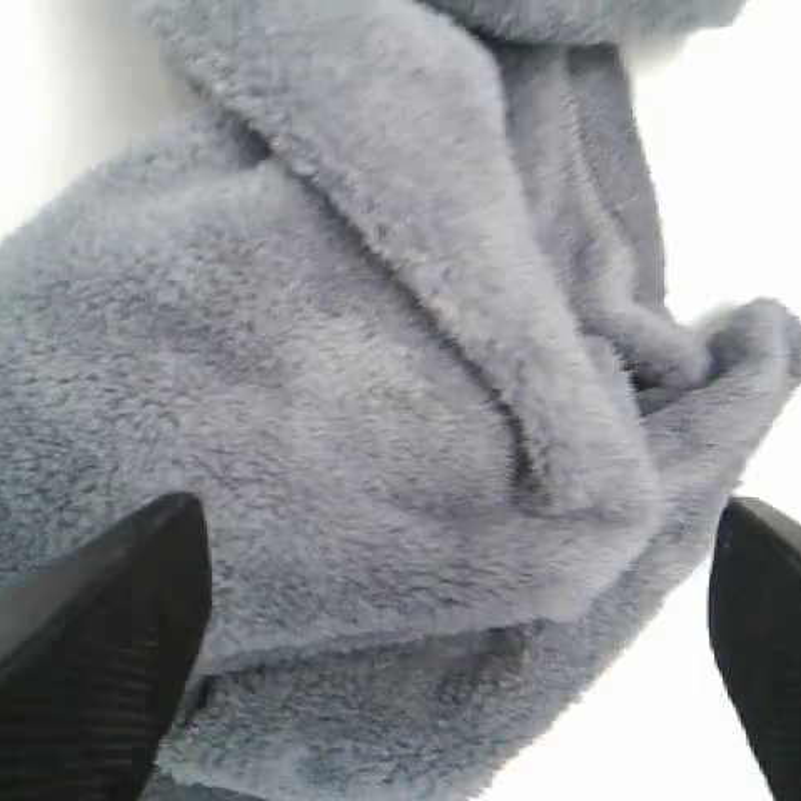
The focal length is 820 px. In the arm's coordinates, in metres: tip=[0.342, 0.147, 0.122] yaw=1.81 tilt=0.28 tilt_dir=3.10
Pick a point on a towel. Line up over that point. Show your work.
Towel: at (354, 309)
Going straight down, the gripper lands at: (435, 511)
Error right in the image ≈ -0.017 m
Error up in the image ≈ 0.040 m
Image right, in the arm's axes = (cos(yaw), sin(yaw)) = (cos(1.81), sin(1.81)) = (-0.237, 0.972)
Image up, in the arm's axes = (-sin(yaw), cos(yaw)) = (-0.972, -0.237)
Move = error right × image right + error up × image up = -0.017 × (-0.237, 0.972) + 0.040 × (-0.972, -0.237) = (-0.035, -0.026) m
Target = tip + move = (0.342, 0.147) + (-0.035, -0.026) = (0.307, 0.121) m
Distance to move = √((-0.035)² + (-0.026)²) = 0.044 m
Lined up before moving (within 0.02 m)? 0.044 ≥ 0.02, so no
